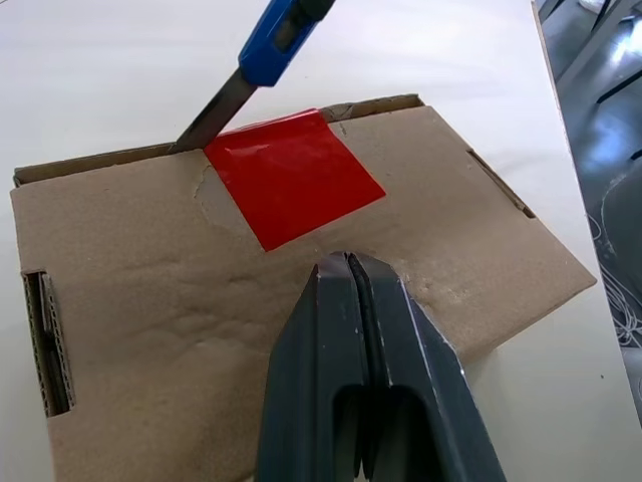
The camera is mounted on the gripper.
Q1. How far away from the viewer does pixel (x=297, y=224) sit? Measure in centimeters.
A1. around 11.3 centimeters

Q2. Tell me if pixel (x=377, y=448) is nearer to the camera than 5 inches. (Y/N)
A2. Y

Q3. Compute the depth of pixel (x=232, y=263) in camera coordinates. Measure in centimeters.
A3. around 10.2 centimeters

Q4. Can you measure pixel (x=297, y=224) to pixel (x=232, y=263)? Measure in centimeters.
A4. around 2.2 centimeters

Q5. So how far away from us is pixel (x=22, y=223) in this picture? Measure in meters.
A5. around 0.096 meters

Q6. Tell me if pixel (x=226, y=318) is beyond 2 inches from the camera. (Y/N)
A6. Y

